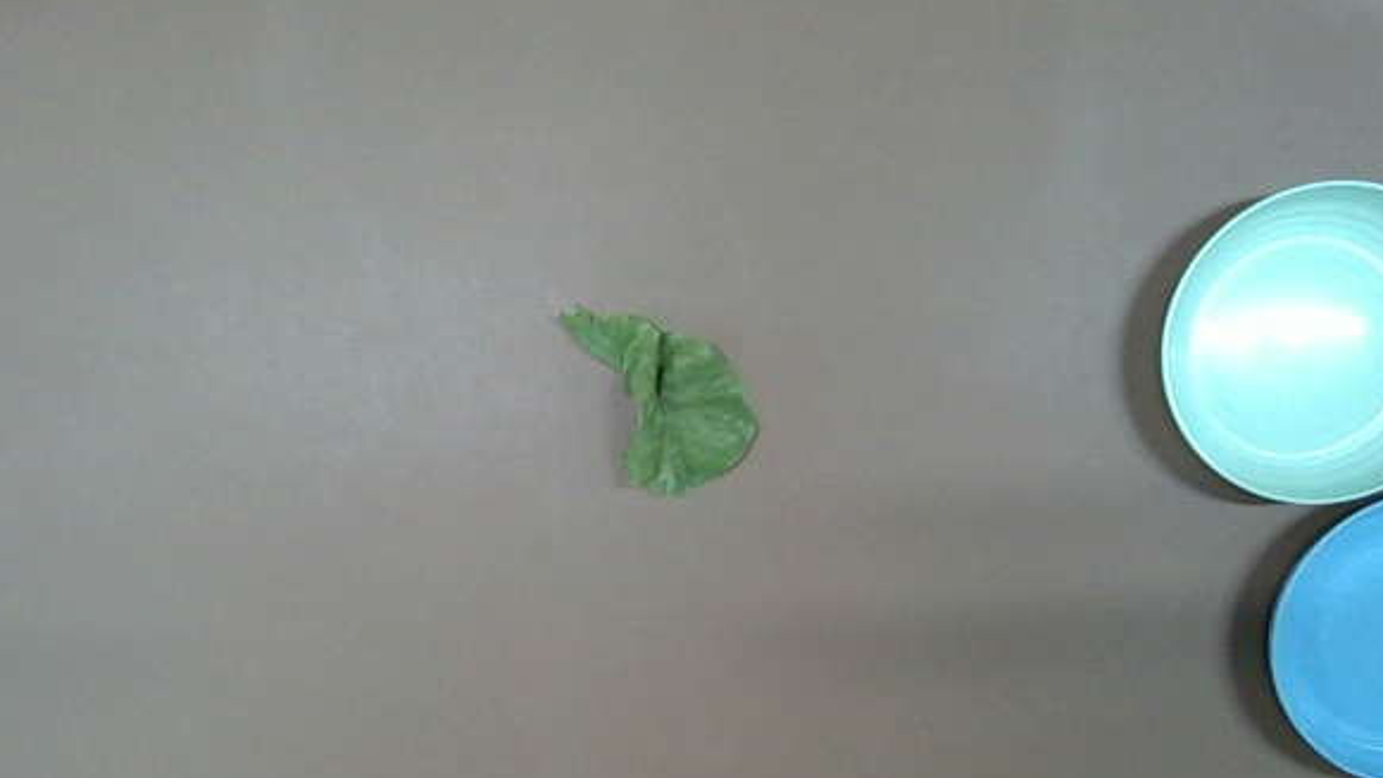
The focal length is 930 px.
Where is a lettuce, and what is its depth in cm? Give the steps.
Location: (674, 400)
Edges: (634, 316), (707, 481)
Span in pixels = sqrt((707 - 634)^2 + (481 - 316)^2) = 180 px
Real span: about 12.0 cm
Distance from the camera = focal length * real span / span in pixels = 930 * 12.0 / 180 = 62.0 cm
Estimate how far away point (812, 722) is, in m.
0.641
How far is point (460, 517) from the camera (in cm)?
63.9
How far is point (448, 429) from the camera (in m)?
0.633
